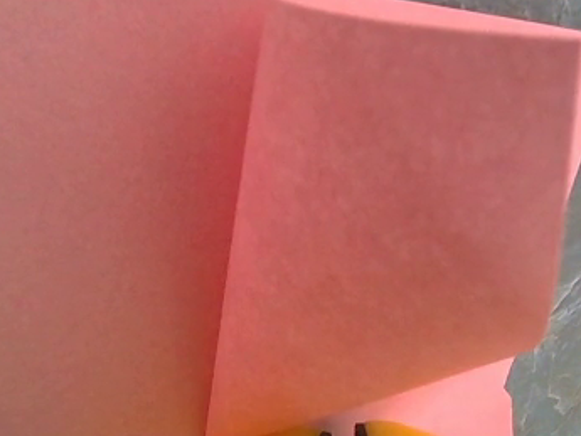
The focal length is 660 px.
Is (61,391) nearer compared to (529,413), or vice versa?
(61,391)

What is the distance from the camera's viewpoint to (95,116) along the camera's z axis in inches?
2.33

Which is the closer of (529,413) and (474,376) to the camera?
(474,376)

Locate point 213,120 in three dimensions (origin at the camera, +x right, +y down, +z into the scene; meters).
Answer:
(-0.008, -0.010, 0.066)

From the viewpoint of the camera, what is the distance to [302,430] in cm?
8.7

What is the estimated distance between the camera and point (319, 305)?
0.270ft

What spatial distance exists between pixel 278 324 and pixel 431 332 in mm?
28

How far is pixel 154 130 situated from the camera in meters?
0.063

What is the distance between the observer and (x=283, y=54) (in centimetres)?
6.7

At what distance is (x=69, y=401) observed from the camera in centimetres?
6.8

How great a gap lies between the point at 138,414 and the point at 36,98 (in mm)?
36

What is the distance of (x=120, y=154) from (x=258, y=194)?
0.016 meters

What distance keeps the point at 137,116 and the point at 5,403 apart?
1.17 inches

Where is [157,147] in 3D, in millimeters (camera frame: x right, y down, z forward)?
(-13, -7, 64)

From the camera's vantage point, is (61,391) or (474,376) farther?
(474,376)

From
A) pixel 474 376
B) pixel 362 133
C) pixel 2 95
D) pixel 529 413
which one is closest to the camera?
pixel 2 95

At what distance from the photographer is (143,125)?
0.062 m

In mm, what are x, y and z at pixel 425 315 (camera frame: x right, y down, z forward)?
(19, 14, 94)

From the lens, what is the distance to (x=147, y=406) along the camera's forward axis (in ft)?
0.242

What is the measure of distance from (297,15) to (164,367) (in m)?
0.040

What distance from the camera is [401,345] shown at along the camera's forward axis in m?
0.093

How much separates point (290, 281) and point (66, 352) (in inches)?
1.02

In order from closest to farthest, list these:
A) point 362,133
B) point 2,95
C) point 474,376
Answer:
point 2,95 → point 362,133 → point 474,376
